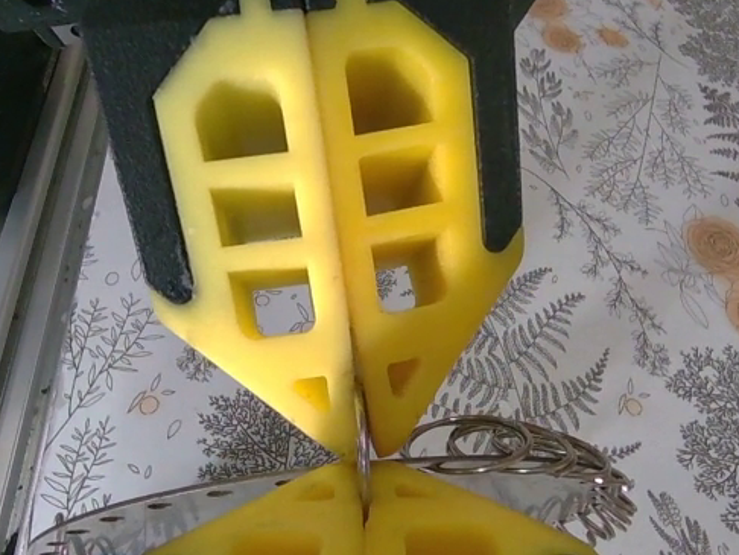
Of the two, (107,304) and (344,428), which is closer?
(344,428)

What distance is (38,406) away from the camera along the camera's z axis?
9.22 inches

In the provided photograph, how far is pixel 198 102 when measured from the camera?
73 mm

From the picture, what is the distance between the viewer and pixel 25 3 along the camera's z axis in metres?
0.083

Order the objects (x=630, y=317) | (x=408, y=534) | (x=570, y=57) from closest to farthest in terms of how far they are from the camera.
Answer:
1. (x=408, y=534)
2. (x=630, y=317)
3. (x=570, y=57)

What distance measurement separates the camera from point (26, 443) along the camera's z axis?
0.741 ft

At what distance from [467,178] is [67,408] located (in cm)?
20.7

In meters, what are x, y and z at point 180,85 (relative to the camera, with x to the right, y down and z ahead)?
(-0.024, -0.024, 0.073)

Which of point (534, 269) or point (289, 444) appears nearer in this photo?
point (289, 444)

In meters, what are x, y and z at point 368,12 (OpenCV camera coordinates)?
(0.000, -0.033, 0.074)

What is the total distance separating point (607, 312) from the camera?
285mm

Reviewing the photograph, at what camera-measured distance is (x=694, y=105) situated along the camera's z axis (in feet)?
1.246

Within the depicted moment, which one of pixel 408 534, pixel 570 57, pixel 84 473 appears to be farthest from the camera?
pixel 570 57

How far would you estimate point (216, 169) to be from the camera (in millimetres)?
75

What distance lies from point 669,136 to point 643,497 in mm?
224

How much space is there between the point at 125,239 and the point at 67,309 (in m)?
0.040

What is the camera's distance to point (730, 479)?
249 millimetres

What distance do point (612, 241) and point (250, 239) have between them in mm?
262

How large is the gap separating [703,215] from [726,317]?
6.5cm

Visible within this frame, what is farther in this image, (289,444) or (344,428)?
(289,444)

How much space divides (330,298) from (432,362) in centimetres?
1.8

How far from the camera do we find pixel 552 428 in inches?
9.88

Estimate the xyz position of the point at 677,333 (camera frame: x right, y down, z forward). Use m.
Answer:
(0.146, 0.027, 0.284)
